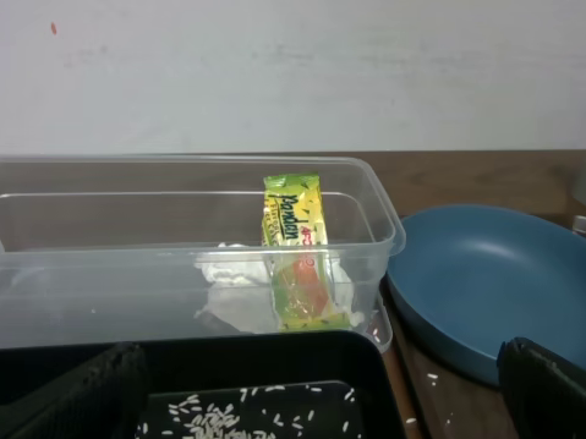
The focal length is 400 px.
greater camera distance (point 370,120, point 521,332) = point 370,120
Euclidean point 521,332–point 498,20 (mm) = 458
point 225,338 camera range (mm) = 249
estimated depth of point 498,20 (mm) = 544
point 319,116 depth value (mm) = 591
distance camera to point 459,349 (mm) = 252
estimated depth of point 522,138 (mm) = 645
